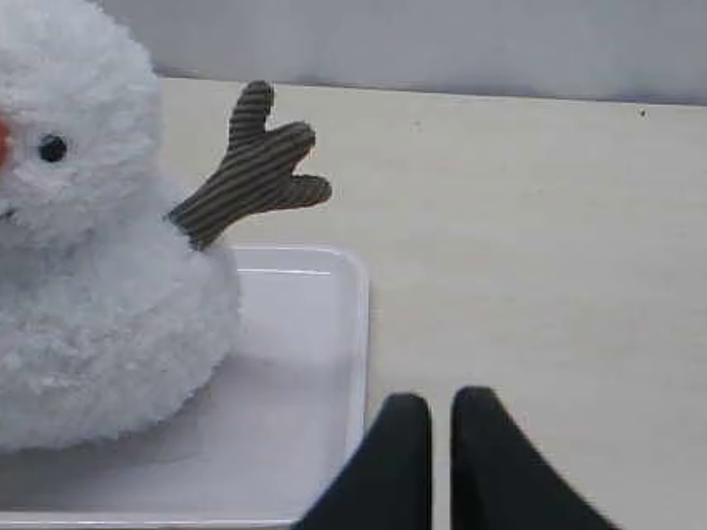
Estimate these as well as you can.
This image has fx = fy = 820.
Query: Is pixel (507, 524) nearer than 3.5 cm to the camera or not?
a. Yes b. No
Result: b.
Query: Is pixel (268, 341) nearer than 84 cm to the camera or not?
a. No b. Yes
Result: b.
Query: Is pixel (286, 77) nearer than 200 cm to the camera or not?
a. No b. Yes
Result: b.
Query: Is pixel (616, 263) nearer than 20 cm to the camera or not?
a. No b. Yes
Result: a.
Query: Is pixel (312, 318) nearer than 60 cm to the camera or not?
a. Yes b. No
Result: a.
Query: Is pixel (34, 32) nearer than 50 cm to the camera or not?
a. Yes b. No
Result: a.
